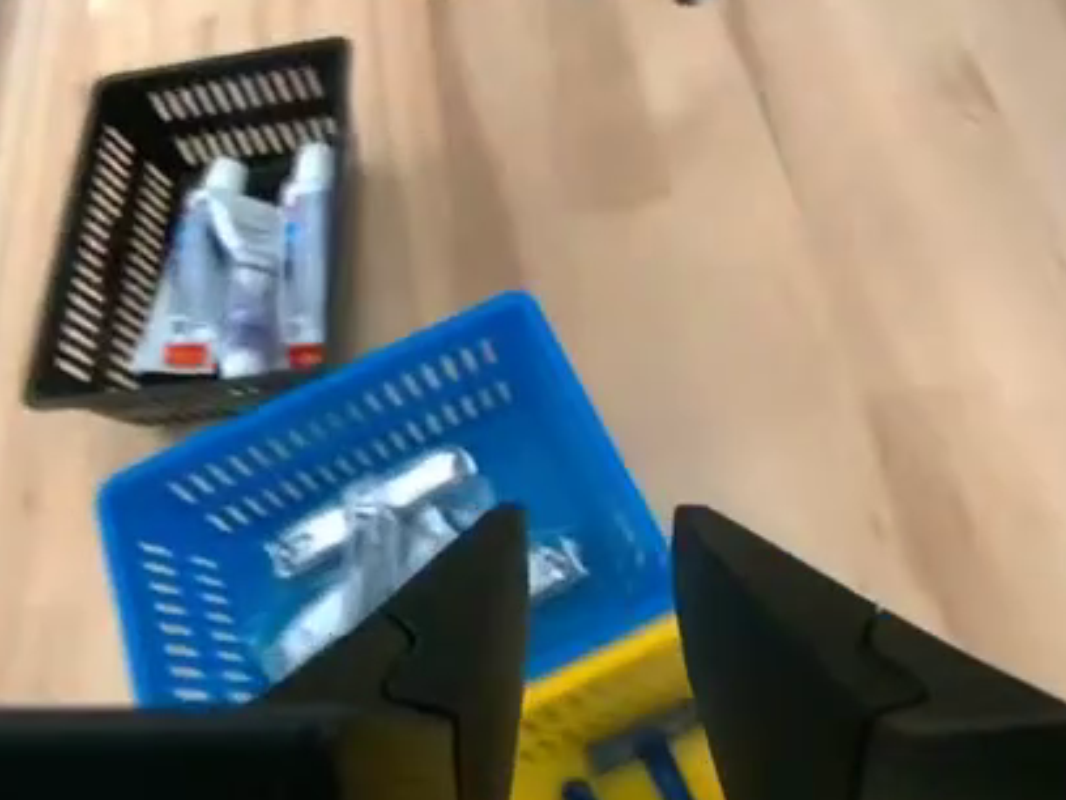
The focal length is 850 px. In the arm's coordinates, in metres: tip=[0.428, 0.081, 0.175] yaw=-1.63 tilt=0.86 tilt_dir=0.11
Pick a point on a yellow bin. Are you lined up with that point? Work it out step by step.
Yellow bin: pixel (620, 683)
Where the gripper would land if lowered vertically: (668, 730)
Error right in the image ≈ -0.010 m
Error up in the image ≈ 0.007 m
Image right, in the arm's axes = (cos(yaw), sin(yaw)) = (cos(-1.63), sin(-1.63)) = (-0.059, -0.998)
Image up, in the arm's axes = (-sin(yaw), cos(yaw)) = (0.998, -0.059)
Move = error right × image right + error up × image up = -0.010 × (-0.059, -0.998) + 0.007 × (0.998, -0.059) = (0.008, 0.010) m
New position = tip + move = (0.428, 0.081) + (0.008, 0.010) = (0.436, 0.091) m
Length of the move = √(0.008² + 0.010²) = 0.013 m
Lined up (within 0.02 m)? 0.013 < 0.02, so yes
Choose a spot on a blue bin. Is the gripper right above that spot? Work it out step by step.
Blue bin: pixel (471, 385)
Where the gripper would land if lowered vertically: (668, 730)
Error right in the image ≈ -0.060 m
Error up in the image ≈ 0.113 m
Image right, in the arm's axes = (cos(yaw), sin(yaw)) = (cos(-1.63), sin(-1.63)) = (-0.059, -0.998)
Image up, in the arm's axes = (-sin(yaw), cos(yaw)) = (0.998, -0.059)
Move = error right × image right + error up × image up = -0.060 × (-0.059, -0.998) + 0.113 × (0.998, -0.059) = (0.116, 0.053) m
New position = tip + move = (0.428, 0.081) + (0.116, 0.053) = (0.544, 0.134) m
Length of the move = √(0.116² + 0.053²) = 0.128 m
Lined up (within 0.02 m)? 0.128 ≥ 0.02, so no
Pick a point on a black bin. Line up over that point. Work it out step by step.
Black bin: pixel (233, 105)
Where the gripper would land if lowered vertically: (668, 730)
Error right in the image ≈ -0.162 m
Error up in the image ≈ 0.247 m
Image right, in the arm's axes = (cos(yaw), sin(yaw)) = (cos(-1.63), sin(-1.63)) = (-0.059, -0.998)
Image up, in the arm's axes = (-sin(yaw), cos(yaw)) = (0.998, -0.059)
Move = error right × image right + error up × image up = -0.162 × (-0.059, -0.998) + 0.247 × (0.998, -0.059) = (0.256, 0.147) m
New position = tip + move = (0.428, 0.081) + (0.256, 0.147) = (0.684, 0.228) m
Length of the move = √(0.256² + 0.147²) = 0.295 m
Lined up before moving (within 0.02 m)? 0.295 ≥ 0.02, so no
